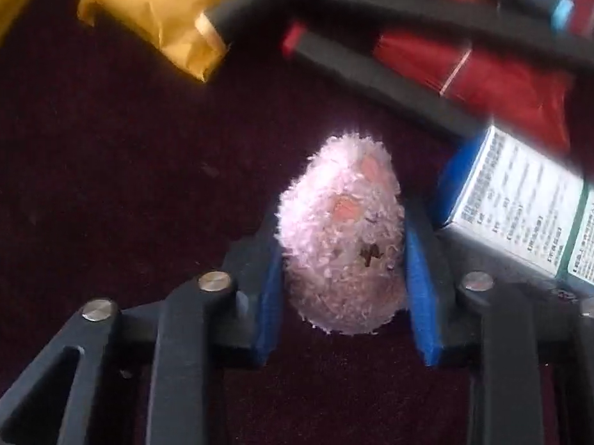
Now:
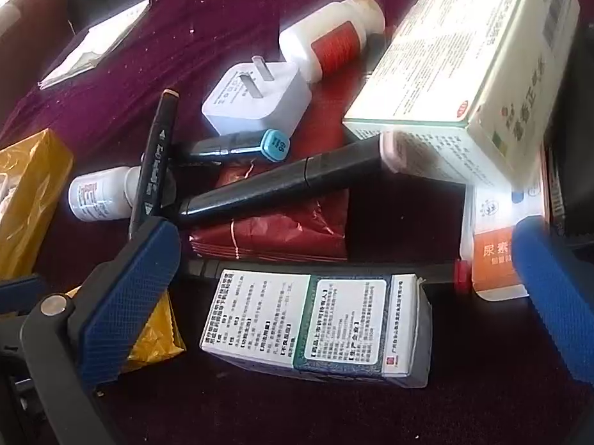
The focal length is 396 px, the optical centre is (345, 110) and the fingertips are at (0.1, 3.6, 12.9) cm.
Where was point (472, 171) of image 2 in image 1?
out of view
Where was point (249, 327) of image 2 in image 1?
[519, 216]
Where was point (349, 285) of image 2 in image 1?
out of view
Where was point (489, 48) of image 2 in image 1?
out of view
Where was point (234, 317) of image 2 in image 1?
[504, 197]
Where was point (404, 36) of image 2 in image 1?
out of view
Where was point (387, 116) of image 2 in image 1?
out of view
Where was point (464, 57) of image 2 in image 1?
out of view
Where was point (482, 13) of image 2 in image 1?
out of view
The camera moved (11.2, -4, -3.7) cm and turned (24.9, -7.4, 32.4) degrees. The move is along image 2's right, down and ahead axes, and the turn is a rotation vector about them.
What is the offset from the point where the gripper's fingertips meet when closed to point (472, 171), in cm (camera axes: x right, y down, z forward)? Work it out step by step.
In image 1: out of view, so can't triangulate
Estimated depth ≈ 12.7 cm
Right of the camera ≈ 4.3 cm
Down from the camera ≈ 2.1 cm
From the fingertips = (right, down, depth) - fingertips = (4.3, 2.1, 12.7) - (0.1, 3.6, 12.9) = (4.2, -1.5, -0.2) cm
Would the fingertips close on that exact spot? maybe
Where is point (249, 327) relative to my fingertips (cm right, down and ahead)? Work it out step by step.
In image 1: (519, 216)
Lens distortion: large, but it has little effect on this depth
With the camera's turn undone = (519, 216) rotated by (-24.9, 7.4, -32.4) degrees = (716, 274)
Shift in x = 716 - 249 = 467 px
Pixels from centre = 716 - 345 = 371 px
Depth = (focal length × move right - pixels from centre × move ahead) / shift = (396 × 11.2 - 371 × (-3.7)) / 467 = (4435.2 - (-1372.7)) / 467 = 5807.9 / 467 = 12.4 cm
Right of the camera ≈ -3.5 cm
Down from the camera ≈ 7.9 cm
From the fingertips = (right, down, depth) - fingertips = (-3.5, 7.9, 12.4) - (0.1, 3.6, 12.9) = (-3.6, 4.3, -0.5) cm
Would the fingertips close on that exact spot? no
